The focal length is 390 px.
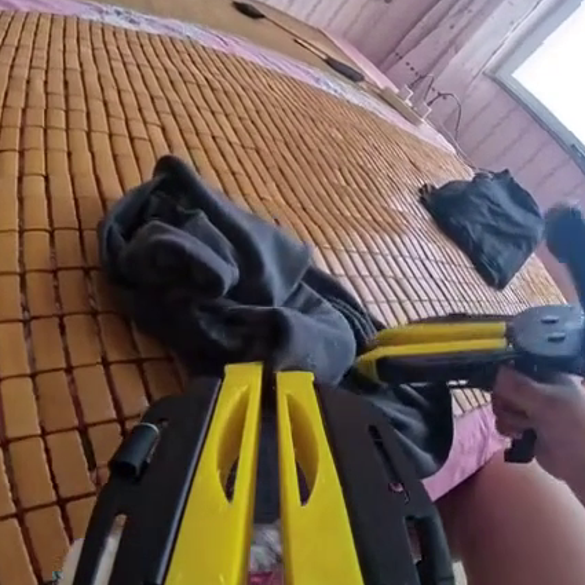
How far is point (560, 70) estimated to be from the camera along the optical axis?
1966 millimetres

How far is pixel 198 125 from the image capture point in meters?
0.581

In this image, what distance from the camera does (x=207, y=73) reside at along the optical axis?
749mm

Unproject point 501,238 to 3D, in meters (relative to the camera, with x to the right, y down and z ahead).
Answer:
(0.515, -0.148, 0.887)

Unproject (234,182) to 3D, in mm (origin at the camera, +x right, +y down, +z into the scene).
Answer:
(-78, -153, 524)

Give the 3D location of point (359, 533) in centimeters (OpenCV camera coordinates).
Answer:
(1.4, 4.6, 6.5)

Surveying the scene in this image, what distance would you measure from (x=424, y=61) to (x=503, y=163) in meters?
0.851

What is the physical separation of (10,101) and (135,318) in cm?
37.5

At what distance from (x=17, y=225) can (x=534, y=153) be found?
2443 mm

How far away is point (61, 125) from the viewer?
414mm

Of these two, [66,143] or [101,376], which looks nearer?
[101,376]

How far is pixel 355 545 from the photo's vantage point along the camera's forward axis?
0.062 m

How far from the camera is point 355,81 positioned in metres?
1.487

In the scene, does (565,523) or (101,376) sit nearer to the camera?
(101,376)

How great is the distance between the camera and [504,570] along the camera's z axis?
1.191 feet

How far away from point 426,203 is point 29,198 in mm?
843

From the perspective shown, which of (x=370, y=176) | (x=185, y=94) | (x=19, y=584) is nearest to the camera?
(x=19, y=584)

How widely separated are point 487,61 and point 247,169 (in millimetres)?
2473

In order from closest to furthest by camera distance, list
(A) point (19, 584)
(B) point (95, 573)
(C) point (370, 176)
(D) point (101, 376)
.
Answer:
(B) point (95, 573)
(A) point (19, 584)
(D) point (101, 376)
(C) point (370, 176)

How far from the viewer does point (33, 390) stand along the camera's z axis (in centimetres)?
23.1

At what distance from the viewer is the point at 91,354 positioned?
26.9 centimetres

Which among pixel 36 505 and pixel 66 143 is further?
pixel 66 143

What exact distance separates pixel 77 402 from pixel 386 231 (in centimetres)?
57.3
